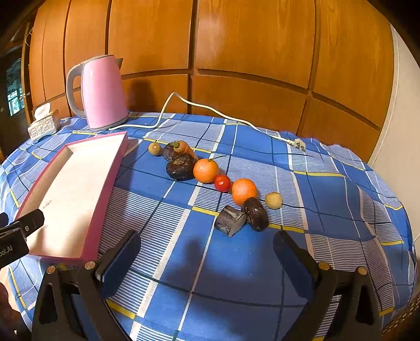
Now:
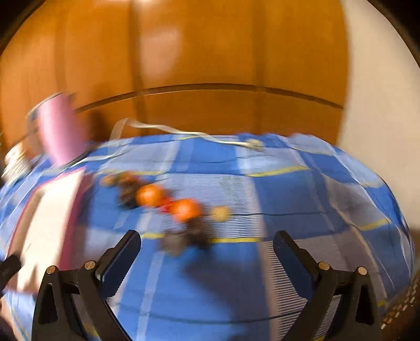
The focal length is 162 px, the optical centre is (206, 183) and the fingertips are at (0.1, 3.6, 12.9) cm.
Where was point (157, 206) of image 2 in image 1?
[208, 183]
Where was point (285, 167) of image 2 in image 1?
[325, 171]
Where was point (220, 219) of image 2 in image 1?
[273, 206]
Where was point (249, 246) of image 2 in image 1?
[296, 235]
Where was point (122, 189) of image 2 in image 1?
[170, 160]
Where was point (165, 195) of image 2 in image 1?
[218, 173]
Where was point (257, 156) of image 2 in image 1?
[300, 155]
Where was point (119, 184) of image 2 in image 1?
[165, 154]
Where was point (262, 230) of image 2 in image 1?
[305, 223]
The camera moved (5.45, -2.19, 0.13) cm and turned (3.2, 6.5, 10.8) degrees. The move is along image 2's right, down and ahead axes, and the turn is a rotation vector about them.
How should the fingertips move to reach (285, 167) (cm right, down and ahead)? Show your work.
Same point in image 1: (325, 171)
Lens distortion: too large to triangulate
Estimated depth ≈ 31.0 cm
Right of the camera ≈ 16.6 cm
Down from the camera ≈ -3.3 cm
Offset = (right, down, depth) - fingertips = (16.6, -3.3, 31.0) - (0.1, 3.6, 12.9) = (16.5, -6.9, 18.1) cm
If I closed now, would that point be between the fingertips? no
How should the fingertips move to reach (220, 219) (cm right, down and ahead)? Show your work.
Same point in image 1: (273, 206)
Lens distortion: too large to triangulate
Estimated depth ≈ 22.1 cm
Right of the camera = (x - centre x) * depth / focal length = (220 - 206) * 22.1 / 162 = 1.9 cm
Down from the camera = (y - centre y) * depth / focal length = (219 - 183) * 22.1 / 162 = 4.9 cm
Offset = (right, down, depth) - fingertips = (1.9, 4.9, 22.1) - (0.1, 3.6, 12.9) = (1.8, 1.3, 9.2) cm
If I closed now, would that point be between the fingertips? no
